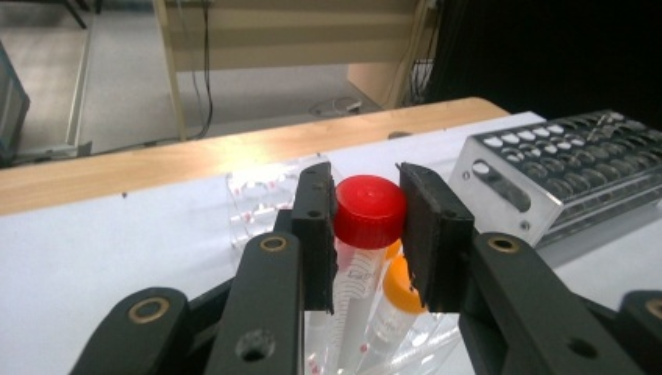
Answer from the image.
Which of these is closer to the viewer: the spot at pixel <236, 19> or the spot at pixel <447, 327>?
It's the spot at pixel <447, 327>.

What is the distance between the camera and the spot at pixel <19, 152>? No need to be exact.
The camera is 4 ft from the spot at pixel <19, 152>.

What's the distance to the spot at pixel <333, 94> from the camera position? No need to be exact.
7 ft or so.

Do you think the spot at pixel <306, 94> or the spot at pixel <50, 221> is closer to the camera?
Closer: the spot at pixel <50, 221>

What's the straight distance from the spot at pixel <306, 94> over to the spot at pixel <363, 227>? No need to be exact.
Roughly 7 ft in a straight line.

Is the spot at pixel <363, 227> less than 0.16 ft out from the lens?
no

